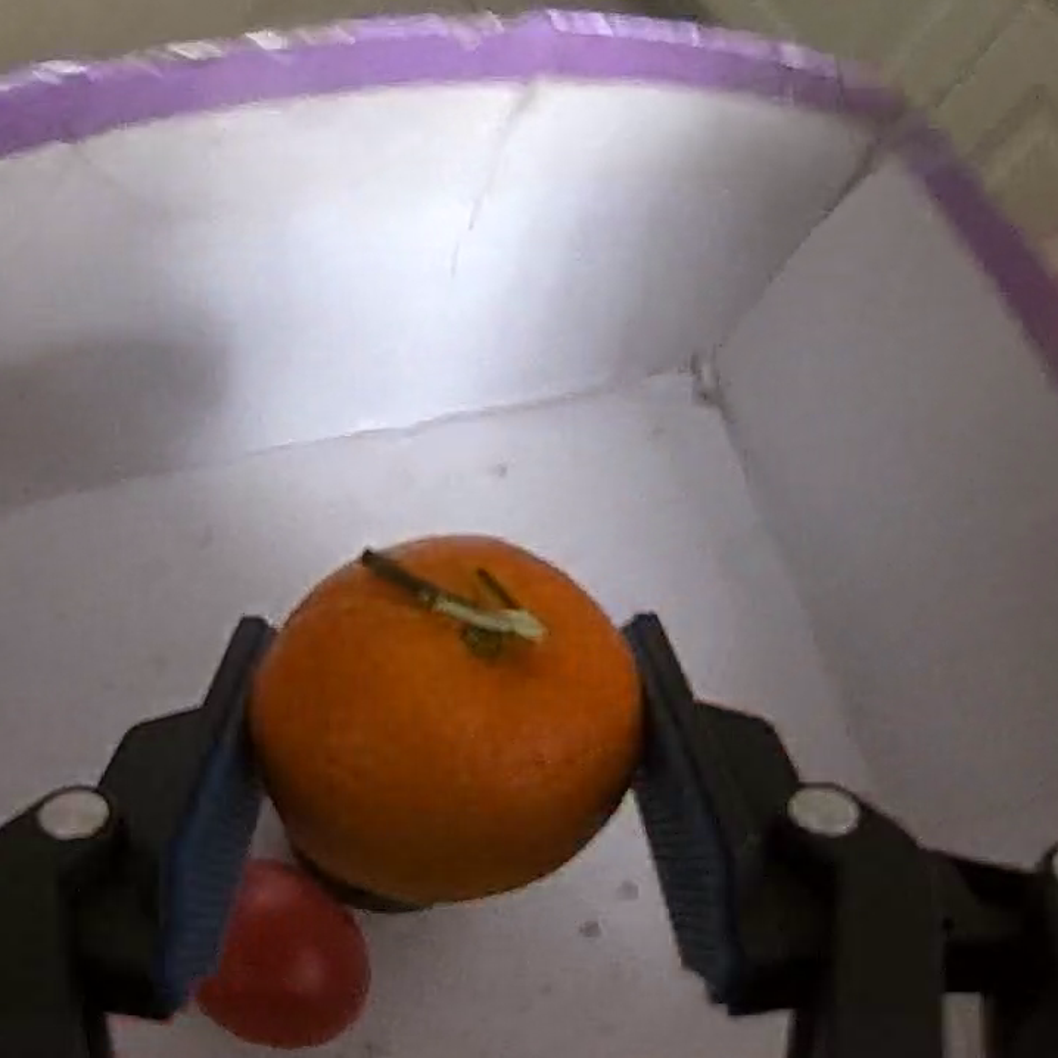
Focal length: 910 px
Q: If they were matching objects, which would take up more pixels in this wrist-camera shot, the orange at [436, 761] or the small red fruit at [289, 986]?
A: the orange
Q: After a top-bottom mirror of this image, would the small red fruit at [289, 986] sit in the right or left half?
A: left
